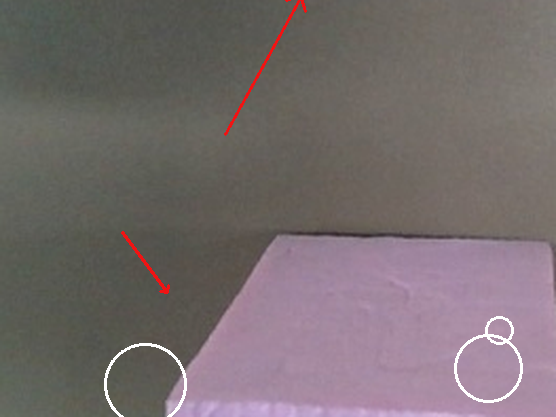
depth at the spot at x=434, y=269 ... 6 inches.
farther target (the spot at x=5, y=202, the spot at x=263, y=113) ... The spot at x=5, y=202.
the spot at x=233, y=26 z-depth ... 7 inches.
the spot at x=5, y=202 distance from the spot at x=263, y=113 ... 3 inches.
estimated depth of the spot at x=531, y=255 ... 6 inches.
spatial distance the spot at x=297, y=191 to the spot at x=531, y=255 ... 2 inches.
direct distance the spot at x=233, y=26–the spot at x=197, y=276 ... 2 inches.
